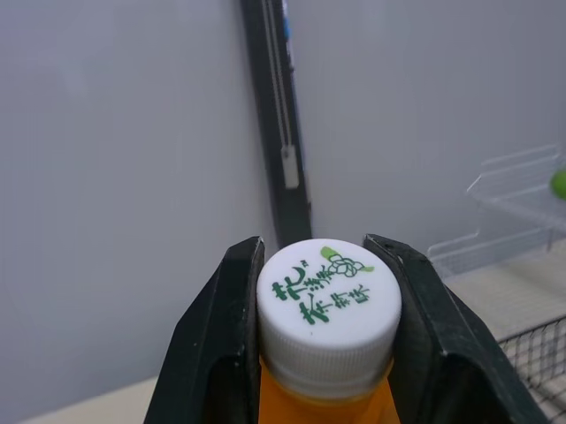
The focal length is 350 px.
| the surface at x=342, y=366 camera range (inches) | 2.6 |
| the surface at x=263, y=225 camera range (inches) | 24.7 |
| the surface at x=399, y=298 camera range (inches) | 2.8 |
